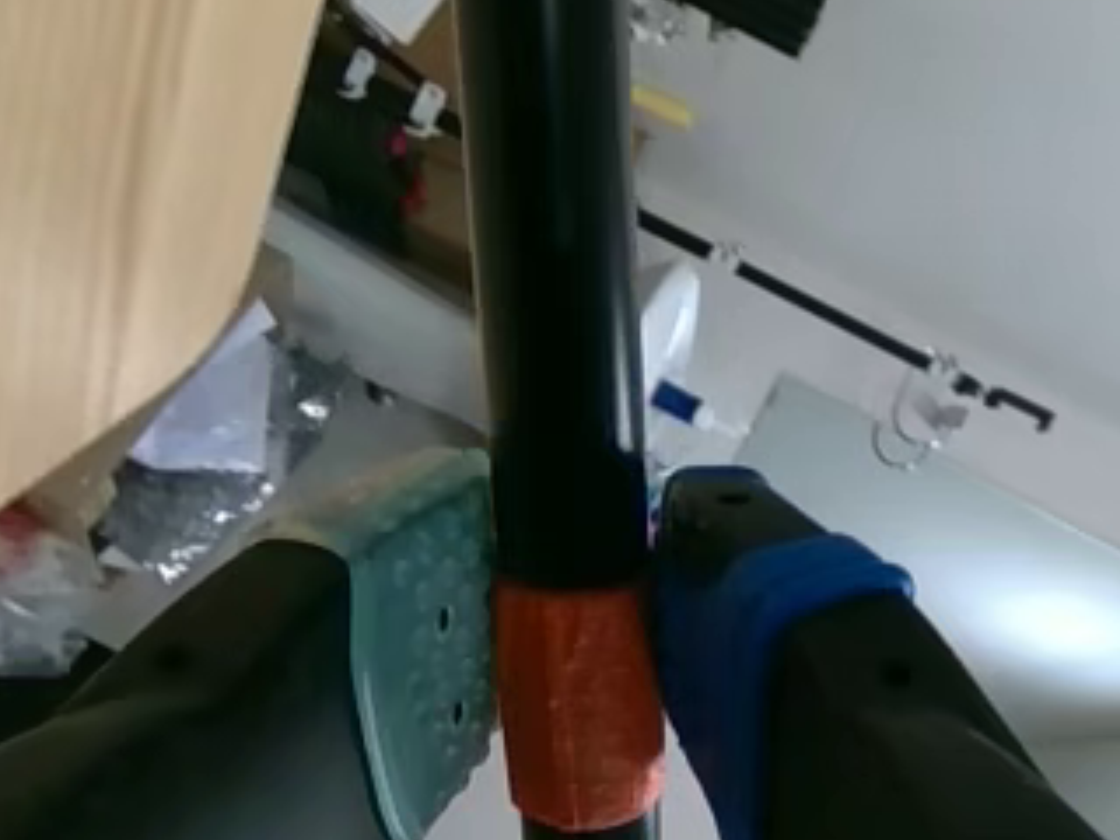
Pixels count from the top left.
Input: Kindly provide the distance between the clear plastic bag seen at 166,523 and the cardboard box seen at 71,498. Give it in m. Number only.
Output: 0.178
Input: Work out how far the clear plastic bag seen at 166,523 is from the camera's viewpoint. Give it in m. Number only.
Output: 1.855
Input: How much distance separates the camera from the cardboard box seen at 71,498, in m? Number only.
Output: 1.689
